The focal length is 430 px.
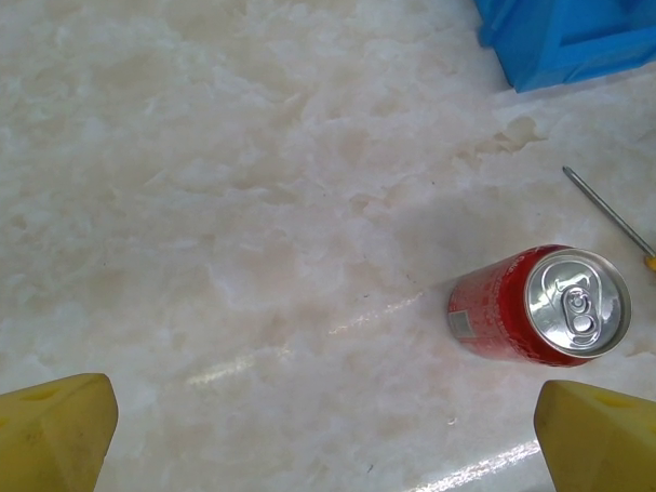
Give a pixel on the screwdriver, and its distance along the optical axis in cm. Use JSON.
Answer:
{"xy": [608, 215], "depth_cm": 34.4}

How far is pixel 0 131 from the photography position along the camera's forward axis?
33.9 centimetres

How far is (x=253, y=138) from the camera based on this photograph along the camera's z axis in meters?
0.346

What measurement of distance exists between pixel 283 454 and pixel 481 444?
0.141 m

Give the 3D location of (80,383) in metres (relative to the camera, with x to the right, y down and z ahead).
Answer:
(-0.049, 0.027, 0.083)

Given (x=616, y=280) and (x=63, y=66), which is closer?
(x=616, y=280)

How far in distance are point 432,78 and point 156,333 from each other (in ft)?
1.003

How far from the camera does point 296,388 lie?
0.306 metres

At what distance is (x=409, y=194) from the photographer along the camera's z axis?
0.341m

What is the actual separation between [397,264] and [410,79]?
162 mm

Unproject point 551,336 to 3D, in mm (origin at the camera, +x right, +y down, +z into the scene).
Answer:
(110, 45, 209)

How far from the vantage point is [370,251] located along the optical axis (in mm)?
330

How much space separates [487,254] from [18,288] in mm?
359

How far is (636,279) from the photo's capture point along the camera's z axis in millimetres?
334

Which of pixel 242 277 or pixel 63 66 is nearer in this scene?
pixel 242 277

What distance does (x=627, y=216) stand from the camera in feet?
1.134

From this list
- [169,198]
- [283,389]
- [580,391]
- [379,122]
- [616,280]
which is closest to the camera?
[580,391]

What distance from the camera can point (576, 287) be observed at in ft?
0.698
